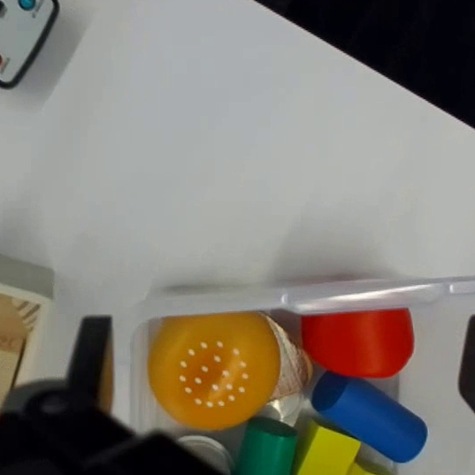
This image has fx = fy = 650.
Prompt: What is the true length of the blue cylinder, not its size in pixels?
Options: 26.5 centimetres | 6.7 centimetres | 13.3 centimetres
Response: 6.7 centimetres

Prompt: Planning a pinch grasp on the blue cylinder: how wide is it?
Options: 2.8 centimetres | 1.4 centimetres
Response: 2.8 centimetres

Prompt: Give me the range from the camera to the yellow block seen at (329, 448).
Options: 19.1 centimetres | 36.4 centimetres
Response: 36.4 centimetres

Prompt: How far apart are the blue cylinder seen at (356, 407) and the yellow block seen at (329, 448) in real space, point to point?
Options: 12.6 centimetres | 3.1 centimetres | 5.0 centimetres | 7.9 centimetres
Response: 3.1 centimetres

